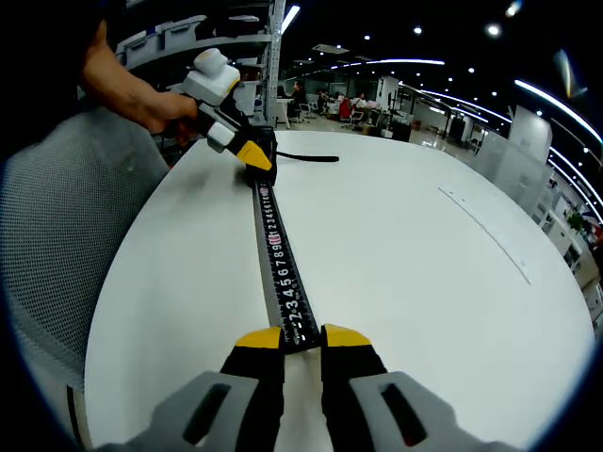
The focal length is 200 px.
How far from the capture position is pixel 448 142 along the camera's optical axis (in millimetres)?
4469

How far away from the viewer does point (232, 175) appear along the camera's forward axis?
1.059ft

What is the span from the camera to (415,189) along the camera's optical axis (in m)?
0.349

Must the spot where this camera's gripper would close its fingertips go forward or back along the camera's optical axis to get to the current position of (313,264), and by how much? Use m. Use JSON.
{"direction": "forward", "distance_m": 0.062}

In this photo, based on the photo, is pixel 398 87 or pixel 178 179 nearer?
pixel 178 179

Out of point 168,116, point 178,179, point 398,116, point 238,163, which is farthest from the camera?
point 398,116

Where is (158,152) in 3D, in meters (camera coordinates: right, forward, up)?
(-0.315, 0.317, 0.173)

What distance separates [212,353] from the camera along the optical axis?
0.112 m

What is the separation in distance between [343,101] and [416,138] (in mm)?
2211

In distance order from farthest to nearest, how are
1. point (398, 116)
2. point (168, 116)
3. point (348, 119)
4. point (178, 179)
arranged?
point (348, 119)
point (398, 116)
point (178, 179)
point (168, 116)

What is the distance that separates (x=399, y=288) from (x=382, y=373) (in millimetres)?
126

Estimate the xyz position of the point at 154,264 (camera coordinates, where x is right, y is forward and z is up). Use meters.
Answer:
(-0.159, 0.163, -0.033)

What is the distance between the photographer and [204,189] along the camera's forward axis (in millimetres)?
282

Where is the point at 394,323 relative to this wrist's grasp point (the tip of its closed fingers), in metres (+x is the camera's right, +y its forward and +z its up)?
(0.070, 0.017, -0.014)

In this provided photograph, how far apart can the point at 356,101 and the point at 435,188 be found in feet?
17.134

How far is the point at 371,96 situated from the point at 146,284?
22.640 feet

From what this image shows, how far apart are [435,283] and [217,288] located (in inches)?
8.51

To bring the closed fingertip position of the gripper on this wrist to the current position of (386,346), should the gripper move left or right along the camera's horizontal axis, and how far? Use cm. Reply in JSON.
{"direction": "right", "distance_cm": 5.9}

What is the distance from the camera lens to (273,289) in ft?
0.477

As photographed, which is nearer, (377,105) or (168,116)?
(168,116)

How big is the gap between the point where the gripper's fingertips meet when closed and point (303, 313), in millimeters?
9

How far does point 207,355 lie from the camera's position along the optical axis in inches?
4.34

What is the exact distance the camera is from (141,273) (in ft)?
0.496

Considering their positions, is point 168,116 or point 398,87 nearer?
point 168,116

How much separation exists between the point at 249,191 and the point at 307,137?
384 mm

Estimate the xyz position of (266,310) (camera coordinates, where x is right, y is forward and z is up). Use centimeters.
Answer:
(-3.1, 14.6, -6.1)

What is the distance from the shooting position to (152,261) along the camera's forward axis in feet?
0.543
